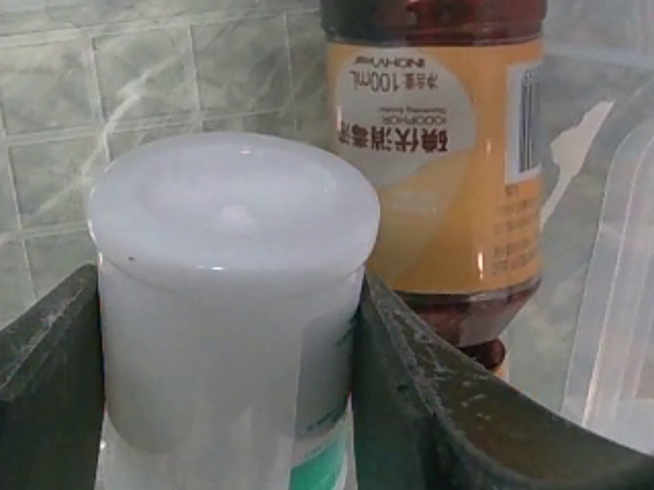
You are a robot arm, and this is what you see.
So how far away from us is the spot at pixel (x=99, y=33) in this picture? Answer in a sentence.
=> In this image, the depth of the spot at pixel (x=99, y=33) is roughly 17.2 cm.
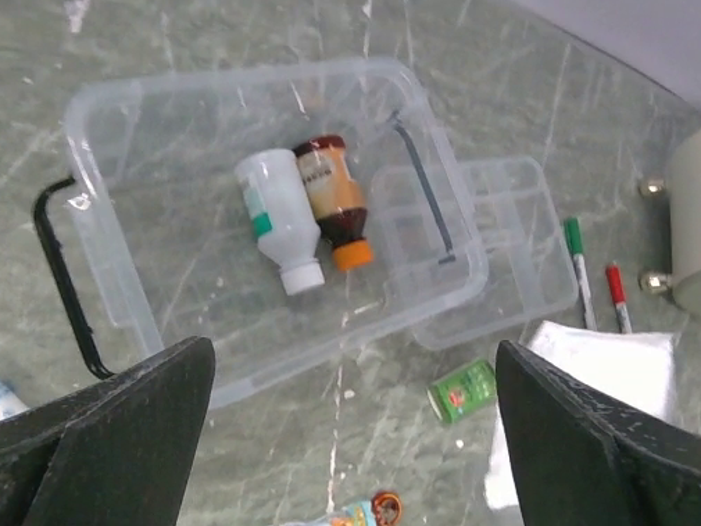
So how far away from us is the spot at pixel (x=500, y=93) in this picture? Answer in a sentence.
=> In this image, the depth of the spot at pixel (x=500, y=93) is roughly 58.3 cm.
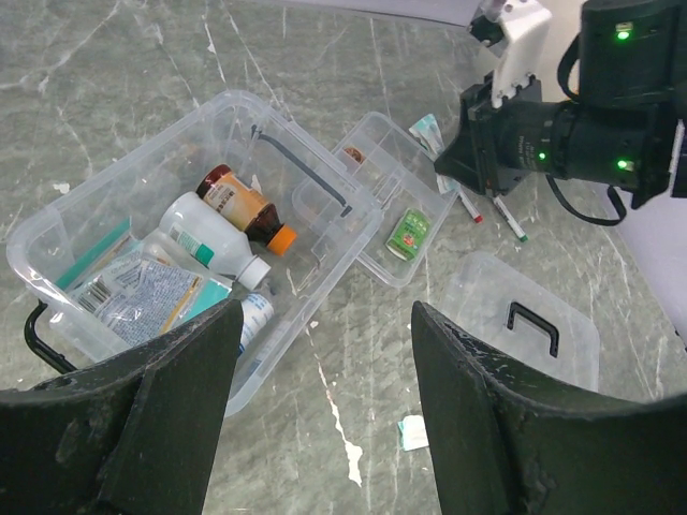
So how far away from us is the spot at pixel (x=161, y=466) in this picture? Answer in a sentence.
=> In this image, the depth of the spot at pixel (x=161, y=466) is roughly 8.6 cm.
